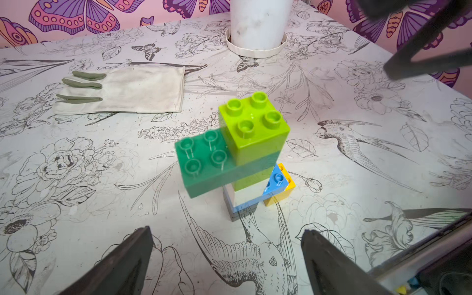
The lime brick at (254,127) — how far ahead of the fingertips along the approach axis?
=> approx. 2.4 centimeters
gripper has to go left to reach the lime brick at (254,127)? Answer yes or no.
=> no
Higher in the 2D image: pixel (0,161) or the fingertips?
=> pixel (0,161)
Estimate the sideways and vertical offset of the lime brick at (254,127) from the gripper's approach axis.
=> right by 1.5 centimeters / up by 5.5 centimeters
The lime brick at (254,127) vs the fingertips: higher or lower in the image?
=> higher
